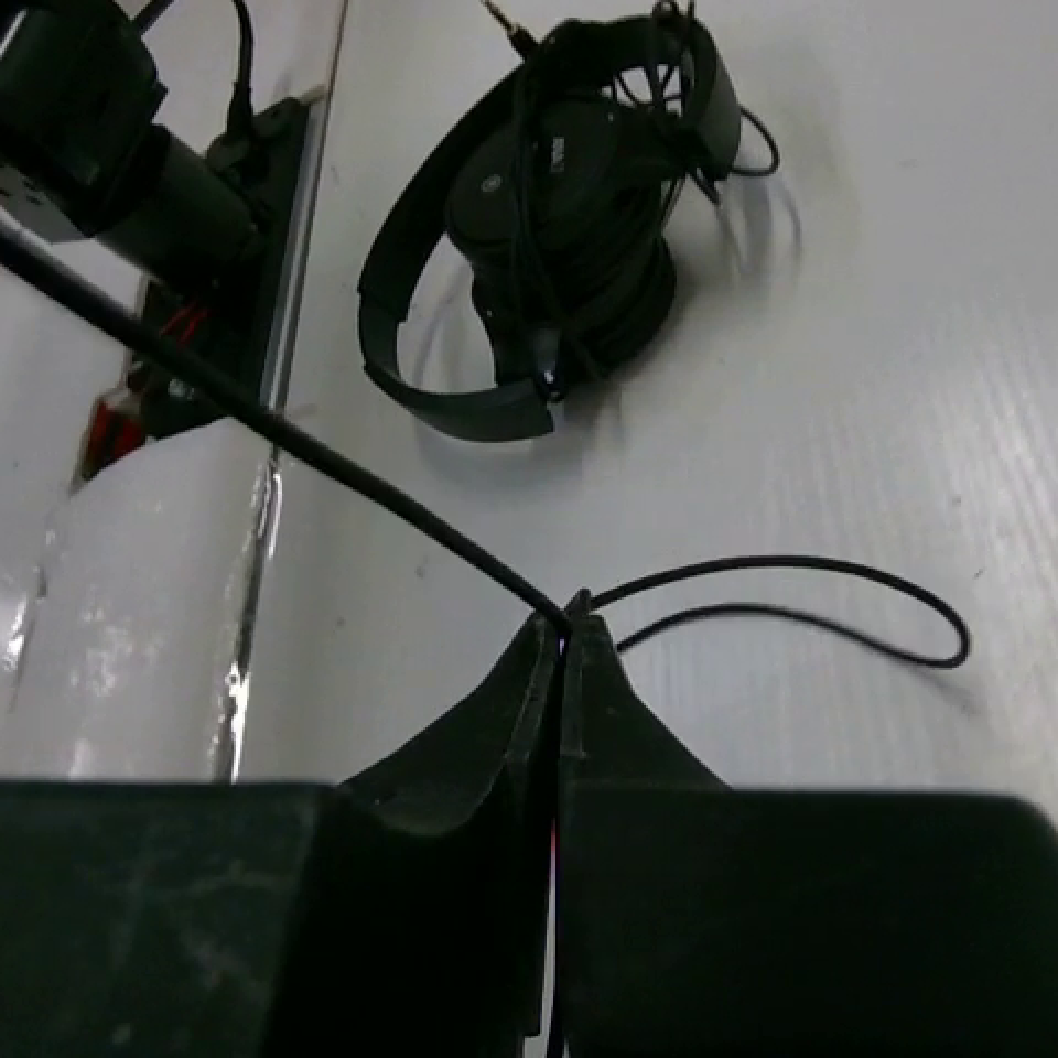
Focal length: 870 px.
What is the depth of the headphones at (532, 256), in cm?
27.2
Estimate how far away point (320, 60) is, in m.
0.49
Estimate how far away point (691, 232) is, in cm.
31.1
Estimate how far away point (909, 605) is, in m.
0.23
